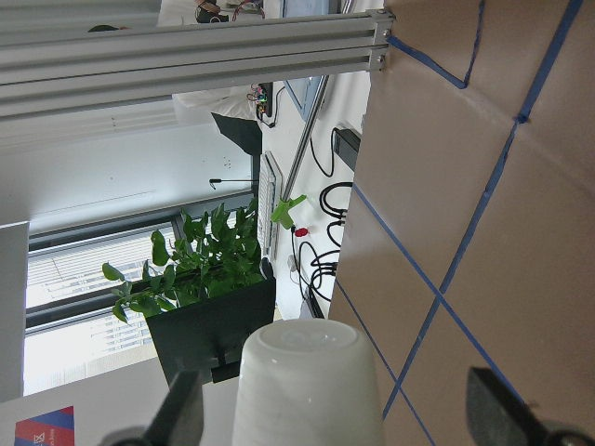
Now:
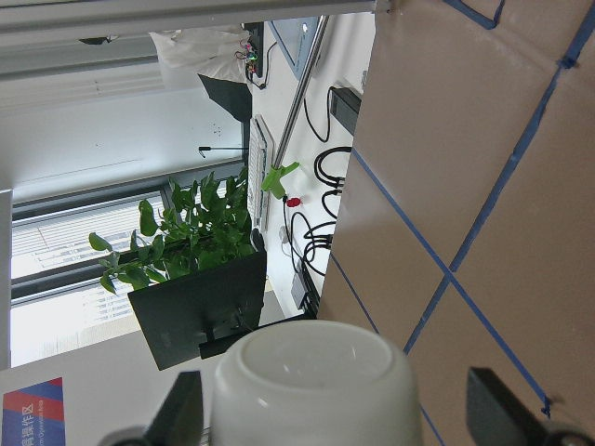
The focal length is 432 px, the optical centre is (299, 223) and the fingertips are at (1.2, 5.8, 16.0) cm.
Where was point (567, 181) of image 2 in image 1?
[528, 214]
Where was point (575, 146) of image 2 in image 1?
[532, 185]
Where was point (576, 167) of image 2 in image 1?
[534, 203]
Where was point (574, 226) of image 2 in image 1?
[536, 251]
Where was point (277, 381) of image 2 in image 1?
[284, 349]
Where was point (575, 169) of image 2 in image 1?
[533, 204]
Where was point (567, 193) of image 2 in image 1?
[529, 224]
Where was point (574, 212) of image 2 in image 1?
[535, 239]
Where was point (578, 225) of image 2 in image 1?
[539, 250]
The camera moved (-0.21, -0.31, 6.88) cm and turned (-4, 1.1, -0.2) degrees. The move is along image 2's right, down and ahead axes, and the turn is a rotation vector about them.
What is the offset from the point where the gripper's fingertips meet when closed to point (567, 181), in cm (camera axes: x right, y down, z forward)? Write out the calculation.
Same point in image 1: (528, 214)
Lens distortion: small
With the camera's turn undone = (528, 214) rotated by (4, -1.1, 0.2) degrees = (518, 185)
Parallax in x = 518 - 567 = -49 px
Pixels from centre = 518 - 299 = 219 px
Depth = (focal length * move right - pixels from centre * move ahead) / parallax = (432 * (-0.21) - 219 * 6.88) / (-49) = (-90.72 - 1506.72) / (-49) = -1597.44 / (-49) = 32.6 cm
Right of the camera = (x - centre x) * depth / focal length = (567 - 299) * 32.6 / 432 = 20.2 cm
Down from the camera = (y - centre y) * depth / focal length = (181 - 223) * 32.6 / 432 = -3.2 cm
From the fingertips = (right, down, depth) - fingertips = (20.2, -3.2, 32.6) - (1.2, 5.8, 16.0) = (19.0, -9.0, 16.6) cm
Between the fingers? no
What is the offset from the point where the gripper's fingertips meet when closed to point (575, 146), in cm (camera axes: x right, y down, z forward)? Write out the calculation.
Same point in image 1: (532, 185)
Lens distortion: small
With the camera's turn undone = (532, 185) rotated by (4, -1.1, 0.2) degrees = (524, 156)
Parallax in x = 524 - 575 = -51 px
Pixels from centre = 524 - 299 = 225 px
Depth = (focal length * move right - pixels from centre * move ahead) / parallax = (432 * (-0.21) - 225 * 6.88) / (-51) = (-90.72 - 1548) / (-51) = -1638.72 / (-51) = 32.1 cm
Right of the camera = (x - centre x) * depth / focal length = (575 - 299) * 32.1 / 432 = 20.5 cm
Down from the camera = (y - centre y) * depth / focal length = (146 - 223) * 32.1 / 432 = -5.7 cm
From the fingertips = (right, down, depth) - fingertips = (20.5, -5.7, 32.1) - (1.2, 5.8, 16.0) = (19.3, -11.5, 16.1) cm
Between the fingers? no
